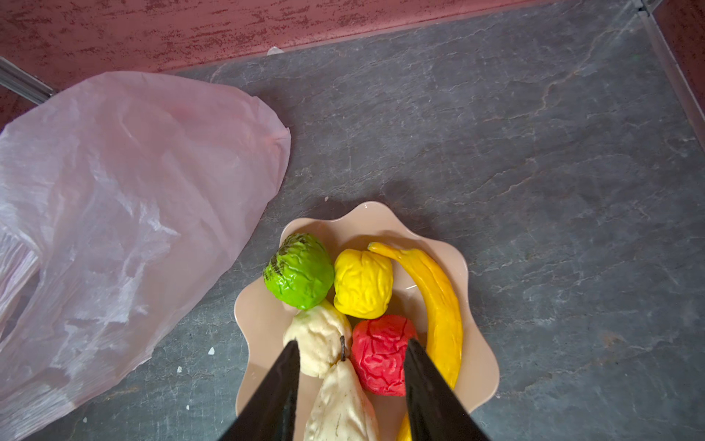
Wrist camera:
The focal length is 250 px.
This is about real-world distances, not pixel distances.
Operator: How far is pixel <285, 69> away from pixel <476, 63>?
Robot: 318 mm
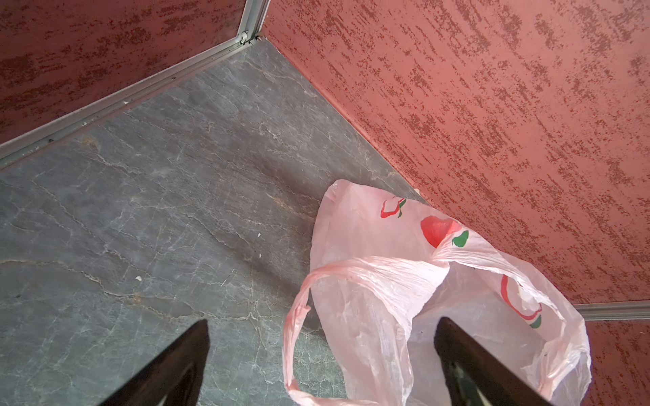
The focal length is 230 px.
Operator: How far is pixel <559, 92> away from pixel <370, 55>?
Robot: 346 mm
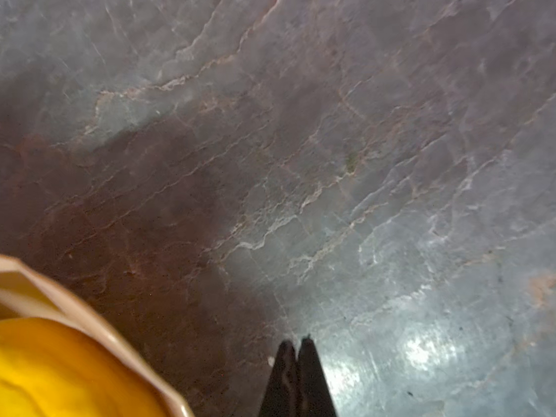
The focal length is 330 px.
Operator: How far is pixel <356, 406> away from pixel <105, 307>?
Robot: 133 mm
